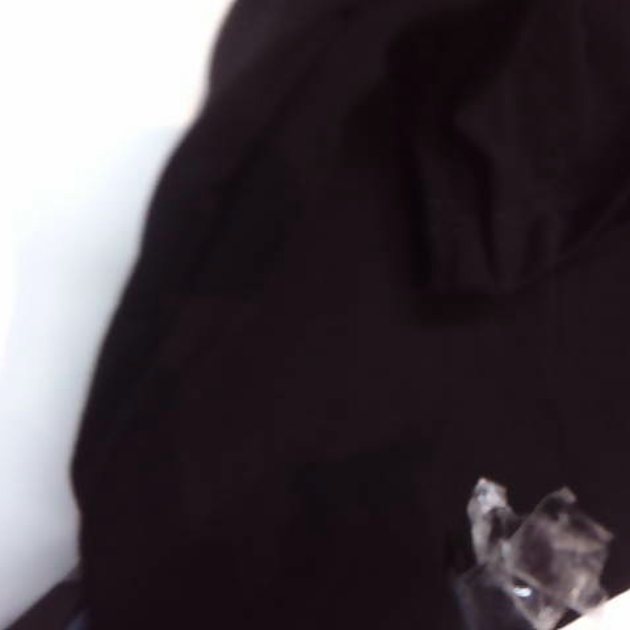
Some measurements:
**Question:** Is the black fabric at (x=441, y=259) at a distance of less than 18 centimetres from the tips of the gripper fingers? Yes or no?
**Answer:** yes

